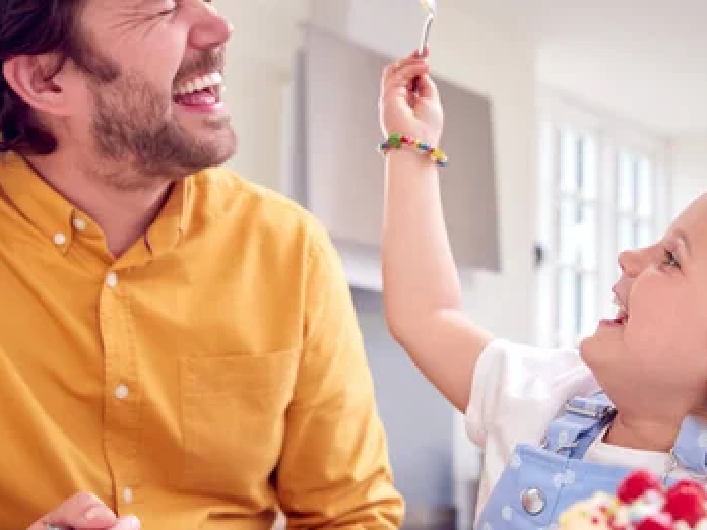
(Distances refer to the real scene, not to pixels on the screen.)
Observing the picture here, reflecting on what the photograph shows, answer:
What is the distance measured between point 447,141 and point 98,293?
10.0ft

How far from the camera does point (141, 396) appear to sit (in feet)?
4.87

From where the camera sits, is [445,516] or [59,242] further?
[445,516]

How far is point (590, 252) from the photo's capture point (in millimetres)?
5982

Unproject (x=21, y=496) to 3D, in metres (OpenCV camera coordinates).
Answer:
(-0.39, 0.27, 1.44)

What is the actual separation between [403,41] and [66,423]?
3.17m

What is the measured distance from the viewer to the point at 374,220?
410cm

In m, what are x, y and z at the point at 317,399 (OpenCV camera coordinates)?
(-0.05, 0.18, 1.61)

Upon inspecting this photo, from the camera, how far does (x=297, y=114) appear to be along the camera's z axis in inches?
157

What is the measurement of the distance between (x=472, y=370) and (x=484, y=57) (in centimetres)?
384

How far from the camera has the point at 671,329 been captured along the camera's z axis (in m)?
1.09

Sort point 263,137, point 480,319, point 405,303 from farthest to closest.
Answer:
point 480,319, point 263,137, point 405,303

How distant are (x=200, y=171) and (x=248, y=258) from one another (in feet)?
0.49

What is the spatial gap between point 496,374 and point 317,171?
2.74 meters

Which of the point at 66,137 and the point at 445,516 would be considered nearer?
the point at 66,137

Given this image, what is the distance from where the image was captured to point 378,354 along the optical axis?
13.9 ft

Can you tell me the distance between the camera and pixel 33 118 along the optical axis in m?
1.71

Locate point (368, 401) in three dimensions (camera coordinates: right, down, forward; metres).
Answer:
(0.02, 0.19, 1.70)

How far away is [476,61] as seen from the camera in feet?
16.2

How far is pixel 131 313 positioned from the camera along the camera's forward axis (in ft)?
4.96

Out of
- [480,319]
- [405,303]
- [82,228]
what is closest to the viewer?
[405,303]

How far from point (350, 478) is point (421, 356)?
368 mm

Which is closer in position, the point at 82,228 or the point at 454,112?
the point at 82,228
